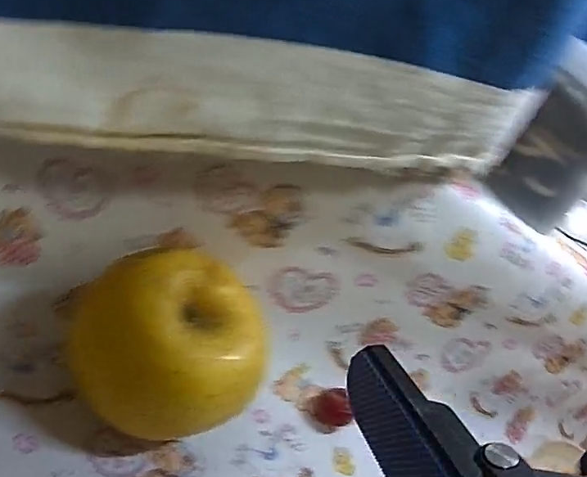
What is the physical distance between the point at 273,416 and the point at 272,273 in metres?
0.081

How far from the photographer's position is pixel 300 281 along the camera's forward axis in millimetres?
272

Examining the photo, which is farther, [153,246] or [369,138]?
[153,246]

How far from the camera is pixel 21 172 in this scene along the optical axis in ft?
0.704

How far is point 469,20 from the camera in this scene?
0.568 feet

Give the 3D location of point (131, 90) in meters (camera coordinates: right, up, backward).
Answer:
(-0.053, 0.050, -0.158)

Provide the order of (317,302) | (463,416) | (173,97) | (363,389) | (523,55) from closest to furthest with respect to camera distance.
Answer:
(363,389)
(173,97)
(523,55)
(317,302)
(463,416)

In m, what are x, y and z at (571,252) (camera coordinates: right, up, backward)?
(0.193, -0.012, -0.307)

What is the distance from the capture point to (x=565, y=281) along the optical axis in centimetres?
29.4

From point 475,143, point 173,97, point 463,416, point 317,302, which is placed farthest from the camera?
point 463,416

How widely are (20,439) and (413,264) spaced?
21.2cm

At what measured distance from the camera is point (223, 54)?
16.2 centimetres

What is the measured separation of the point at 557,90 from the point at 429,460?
0.798ft

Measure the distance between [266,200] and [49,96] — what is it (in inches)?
4.71

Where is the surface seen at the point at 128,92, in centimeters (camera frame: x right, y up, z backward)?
(-5.4, 5.0, -15.8)

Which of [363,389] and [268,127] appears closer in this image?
[363,389]

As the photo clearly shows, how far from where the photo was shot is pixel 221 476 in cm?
22.3

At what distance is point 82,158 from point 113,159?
0.015m

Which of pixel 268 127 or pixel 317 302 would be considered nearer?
pixel 268 127

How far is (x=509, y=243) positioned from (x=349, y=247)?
0.320ft

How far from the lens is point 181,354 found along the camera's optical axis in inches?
7.24

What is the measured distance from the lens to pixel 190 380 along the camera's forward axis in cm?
18.4

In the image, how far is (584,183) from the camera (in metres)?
0.277
